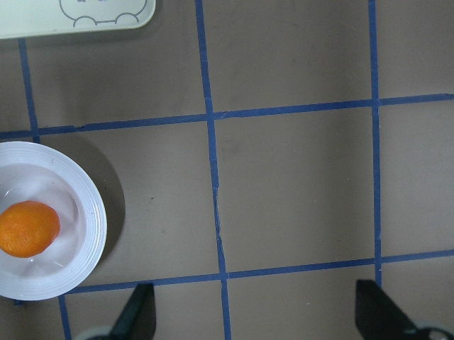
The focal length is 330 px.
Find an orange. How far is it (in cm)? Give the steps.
Position in the image: (29, 223)
Opposite edges: (30, 200), (30, 256)
Span in pixels = 256 - 200 = 56 px
Physical span ≈ 7.3 cm
Depth = focal length × physical span / span in pixels = 330 × 7.3 / 56 = 43.0 cm
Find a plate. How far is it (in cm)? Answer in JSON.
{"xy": [37, 173], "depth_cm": 44.9}
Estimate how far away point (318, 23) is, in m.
0.457
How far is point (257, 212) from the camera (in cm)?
49.0
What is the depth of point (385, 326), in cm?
11.9
